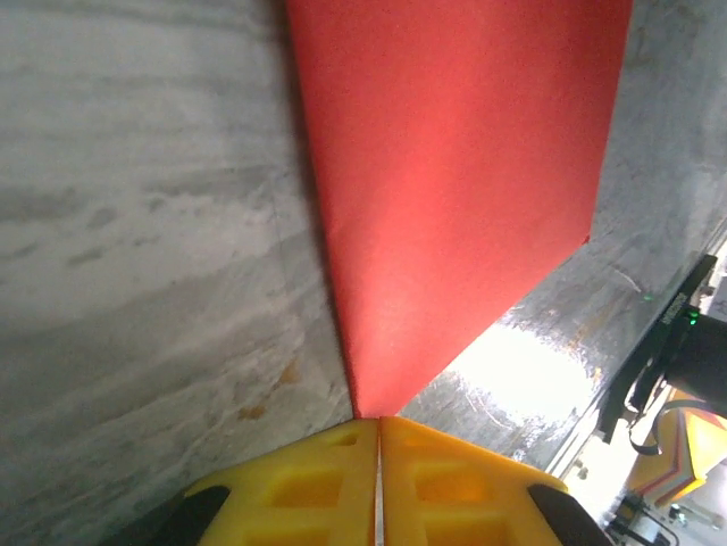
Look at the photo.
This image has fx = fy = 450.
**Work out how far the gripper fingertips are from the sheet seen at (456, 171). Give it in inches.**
About 2.2 inches

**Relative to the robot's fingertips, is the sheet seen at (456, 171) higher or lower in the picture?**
Higher

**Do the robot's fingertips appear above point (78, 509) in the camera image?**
Yes

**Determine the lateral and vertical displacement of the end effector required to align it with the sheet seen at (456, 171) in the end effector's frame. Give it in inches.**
Right: 0.6 inches, then up: 2.1 inches

